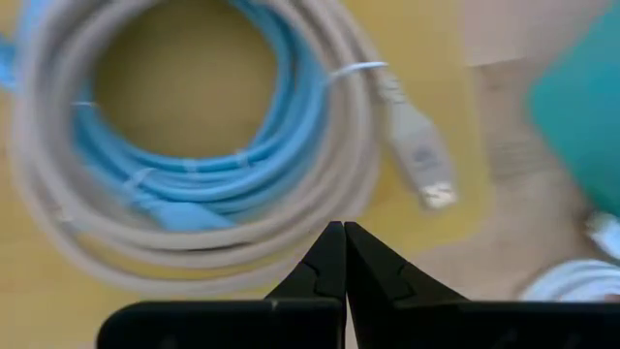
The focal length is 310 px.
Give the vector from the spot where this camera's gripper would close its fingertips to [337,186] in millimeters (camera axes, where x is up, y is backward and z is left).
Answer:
(15, -43, -2)

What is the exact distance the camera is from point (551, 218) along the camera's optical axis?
0.692 feet

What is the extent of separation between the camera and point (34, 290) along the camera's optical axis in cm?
15.4

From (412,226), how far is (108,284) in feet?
0.561

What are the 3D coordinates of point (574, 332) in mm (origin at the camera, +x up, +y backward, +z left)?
(-18, -36, -30)

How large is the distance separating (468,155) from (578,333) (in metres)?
0.178

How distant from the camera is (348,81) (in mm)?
148

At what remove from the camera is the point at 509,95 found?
202 mm

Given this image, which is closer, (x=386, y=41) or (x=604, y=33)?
(x=386, y=41)

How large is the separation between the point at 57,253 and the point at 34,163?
0.050 meters

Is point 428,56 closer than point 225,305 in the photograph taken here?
No

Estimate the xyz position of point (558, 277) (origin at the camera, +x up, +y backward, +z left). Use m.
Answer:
(-0.066, -0.206, -0.163)

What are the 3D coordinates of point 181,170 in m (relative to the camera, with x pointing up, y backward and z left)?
(0.004, -0.155, 0.065)

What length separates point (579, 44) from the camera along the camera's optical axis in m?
0.210

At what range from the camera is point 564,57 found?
0.208 m

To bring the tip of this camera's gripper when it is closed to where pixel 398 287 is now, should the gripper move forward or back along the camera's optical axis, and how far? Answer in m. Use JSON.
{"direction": "back", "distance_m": 0.046}

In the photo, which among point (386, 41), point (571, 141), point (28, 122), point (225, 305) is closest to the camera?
point (225, 305)

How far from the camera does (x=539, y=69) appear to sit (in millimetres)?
205

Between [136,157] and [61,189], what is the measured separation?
0.107 ft

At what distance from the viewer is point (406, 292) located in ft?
0.200

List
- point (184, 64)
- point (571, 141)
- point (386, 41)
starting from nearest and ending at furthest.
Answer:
point (184, 64)
point (386, 41)
point (571, 141)

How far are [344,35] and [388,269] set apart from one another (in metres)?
0.115

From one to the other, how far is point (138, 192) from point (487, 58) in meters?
0.217

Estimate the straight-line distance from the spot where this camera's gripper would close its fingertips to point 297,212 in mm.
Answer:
44

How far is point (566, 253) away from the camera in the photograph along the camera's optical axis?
0.214 m

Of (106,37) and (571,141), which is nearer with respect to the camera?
(106,37)

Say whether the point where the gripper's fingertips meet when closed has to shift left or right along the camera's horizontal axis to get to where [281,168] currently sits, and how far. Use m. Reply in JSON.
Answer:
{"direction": "left", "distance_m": 0.025}
